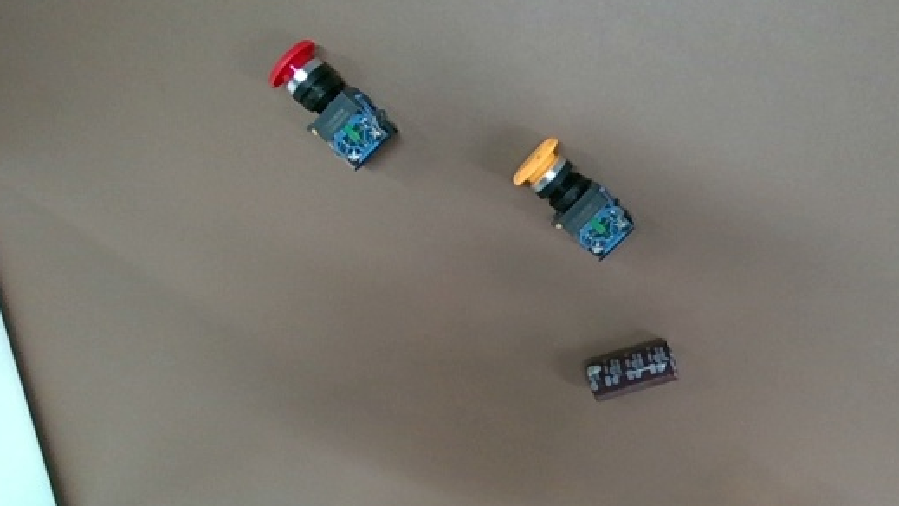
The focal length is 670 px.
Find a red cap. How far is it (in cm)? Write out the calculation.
Location: (302, 52)
Endpoints: (271, 81), (313, 42)
Span in the image = sqrt((313 - 271)**2 + (81 - 42)**2) = 57 px
True span ~ 3.6 cm
Distance from the camera = focal length * true span / span in the image = 670 * 3.6 / 57 = 42.3 cm
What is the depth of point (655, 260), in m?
0.47
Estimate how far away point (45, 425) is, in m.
0.58
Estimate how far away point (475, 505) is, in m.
0.57
